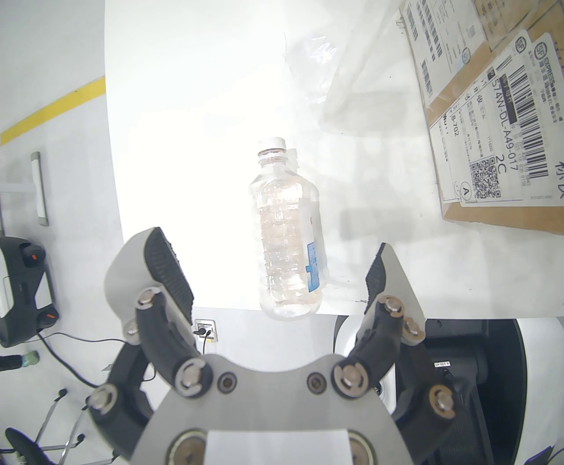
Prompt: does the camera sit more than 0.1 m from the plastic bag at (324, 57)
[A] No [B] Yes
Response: B

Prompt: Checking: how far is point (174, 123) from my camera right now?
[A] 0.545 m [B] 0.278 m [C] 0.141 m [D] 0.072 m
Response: B

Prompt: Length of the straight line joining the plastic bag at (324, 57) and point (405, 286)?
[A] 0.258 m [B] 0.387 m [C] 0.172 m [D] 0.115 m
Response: A

